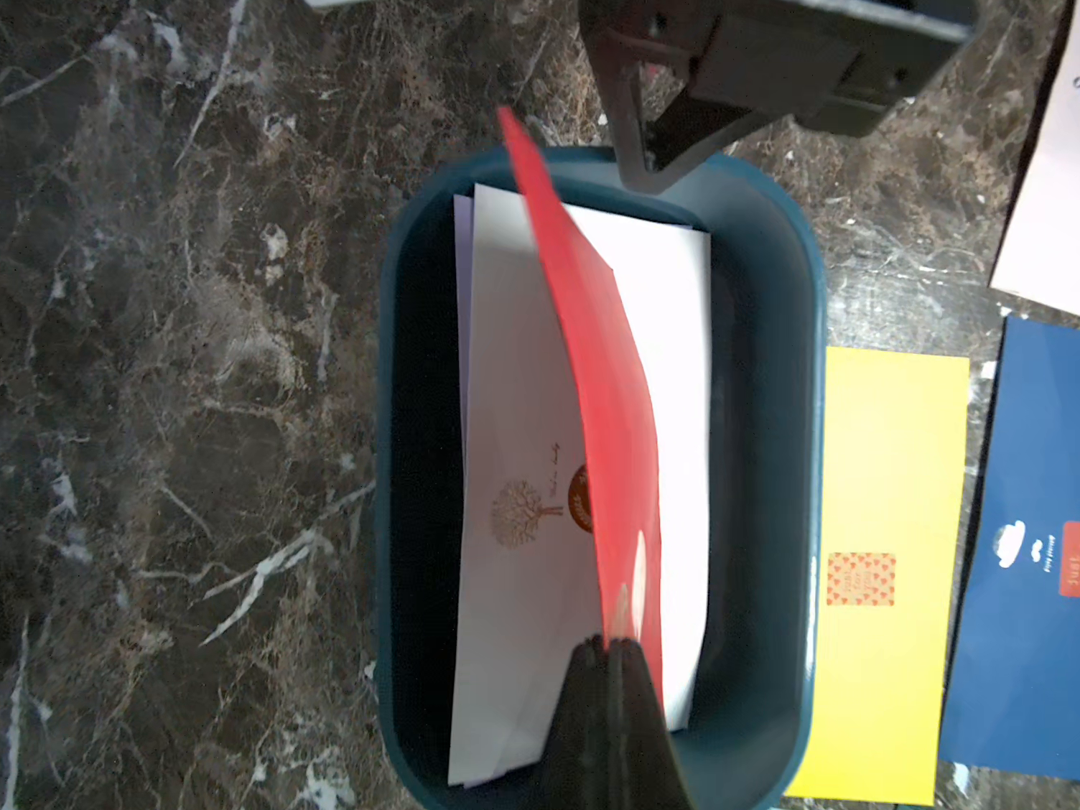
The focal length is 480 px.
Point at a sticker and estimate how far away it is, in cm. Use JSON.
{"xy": [859, 572], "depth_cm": 25.2}
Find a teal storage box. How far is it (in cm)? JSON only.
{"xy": [754, 255], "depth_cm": 20.8}
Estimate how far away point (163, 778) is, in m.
0.247
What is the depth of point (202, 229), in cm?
24.4
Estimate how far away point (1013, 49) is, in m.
0.250
